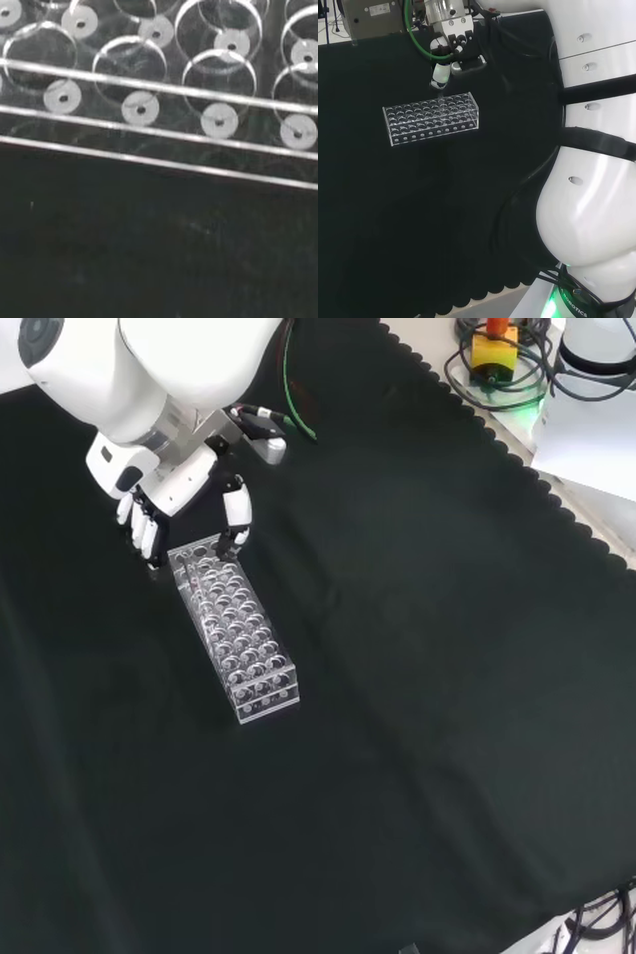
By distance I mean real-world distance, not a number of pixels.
The estimated distance from the spot at (59, 119) to the spot at (138, 9) is 0.043 m.
Taking depth into account, the spot at (63, 249) and the spot at (3, 256) are 0.017 m apart.
The range from the camera to the spot at (59, 119) is 0.253 m.
The spot at (189, 230) appears at a camera distance of 0.243 m.
The distance between the camera and the spot at (35, 169) comes out to 0.252 m.
The spot at (63, 249) has a depth from the camera of 0.244 m.
